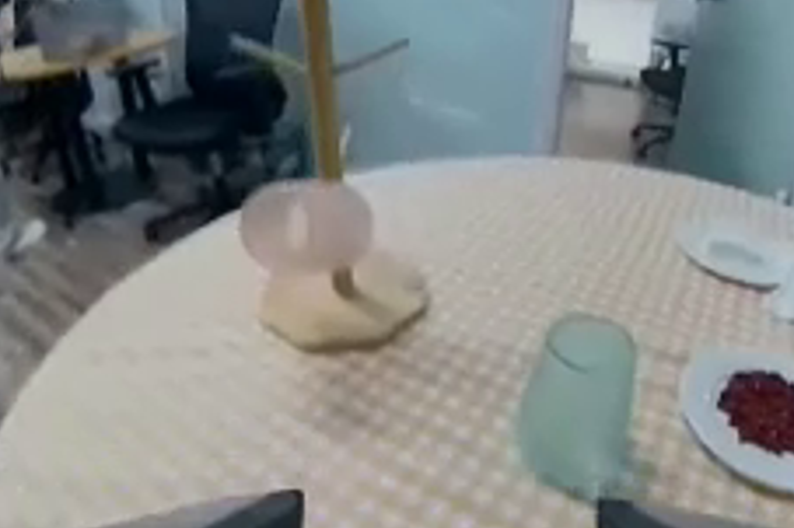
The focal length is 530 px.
For a two-finger grasp, how wide is the cup? (in inches)

Somewhere near 2.6 inches.

